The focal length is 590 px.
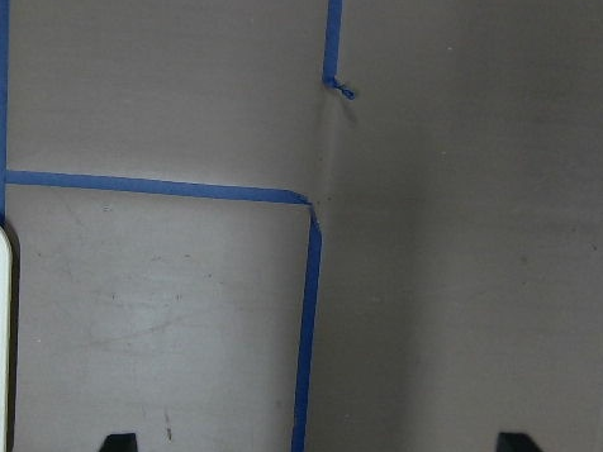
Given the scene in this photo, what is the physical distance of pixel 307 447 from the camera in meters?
0.462

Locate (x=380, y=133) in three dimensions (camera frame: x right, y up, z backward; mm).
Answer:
(58, 68, -437)

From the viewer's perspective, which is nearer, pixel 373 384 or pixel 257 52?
pixel 257 52

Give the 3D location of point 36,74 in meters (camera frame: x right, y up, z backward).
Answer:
(-0.193, 0.111, -0.422)

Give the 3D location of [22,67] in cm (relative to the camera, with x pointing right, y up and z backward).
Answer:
(-20.3, 11.5, -42.1)

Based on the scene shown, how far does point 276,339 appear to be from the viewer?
1.480 ft

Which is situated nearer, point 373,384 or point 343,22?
point 343,22

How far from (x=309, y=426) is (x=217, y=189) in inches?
7.82

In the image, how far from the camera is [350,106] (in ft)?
1.424

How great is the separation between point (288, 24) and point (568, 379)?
344mm

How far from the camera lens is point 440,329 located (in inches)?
17.94

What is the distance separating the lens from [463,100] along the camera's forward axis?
0.437 metres

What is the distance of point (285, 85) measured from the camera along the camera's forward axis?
430mm

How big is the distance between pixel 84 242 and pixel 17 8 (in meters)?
0.175

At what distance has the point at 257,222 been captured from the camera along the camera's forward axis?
0.440 metres

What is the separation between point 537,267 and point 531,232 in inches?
1.10

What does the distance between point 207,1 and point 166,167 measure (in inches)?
4.83

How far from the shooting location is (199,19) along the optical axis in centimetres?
42.3

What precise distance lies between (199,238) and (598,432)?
34.8cm

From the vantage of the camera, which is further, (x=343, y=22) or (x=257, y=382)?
(x=257, y=382)

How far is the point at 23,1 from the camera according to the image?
1.364 ft
